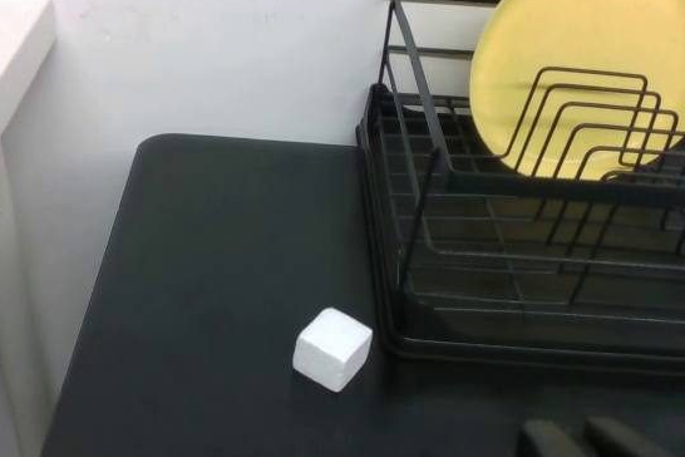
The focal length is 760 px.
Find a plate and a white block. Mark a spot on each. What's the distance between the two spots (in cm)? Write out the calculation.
Plate: at (602, 23), depth ≈ 57.0 cm
White block: at (331, 348), depth ≈ 44.2 cm
Difference in the image plane ≈ 31.4 cm
Depth difference = 57.0 - 44.2 = 12.8 cm
Distance = √(difference in the image plane² + depth difference²) = √(31.4² + 12.8²) = 33.9 cm
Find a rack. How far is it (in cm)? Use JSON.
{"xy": [541, 266], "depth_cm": 55.8}
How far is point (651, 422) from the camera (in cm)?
45.3
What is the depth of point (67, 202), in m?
0.75
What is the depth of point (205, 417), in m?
0.43
